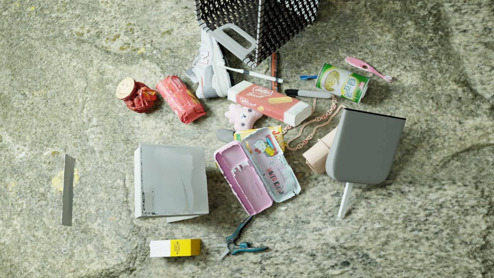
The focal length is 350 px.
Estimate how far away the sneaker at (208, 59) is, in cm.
102.2
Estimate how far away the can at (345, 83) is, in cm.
88.7
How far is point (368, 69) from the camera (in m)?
0.901
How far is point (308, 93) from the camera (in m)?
0.919
